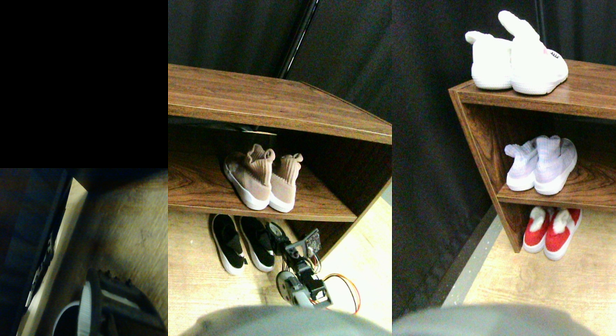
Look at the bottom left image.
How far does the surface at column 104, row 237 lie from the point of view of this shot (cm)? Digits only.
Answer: 13.4
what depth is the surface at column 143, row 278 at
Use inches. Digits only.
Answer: 3.1
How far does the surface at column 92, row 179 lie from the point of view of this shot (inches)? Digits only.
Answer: 7.1
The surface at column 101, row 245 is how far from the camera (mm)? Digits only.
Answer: 135
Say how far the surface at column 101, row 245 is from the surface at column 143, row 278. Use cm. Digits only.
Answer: 6.2
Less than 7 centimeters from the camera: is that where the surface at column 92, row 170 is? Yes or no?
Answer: No.
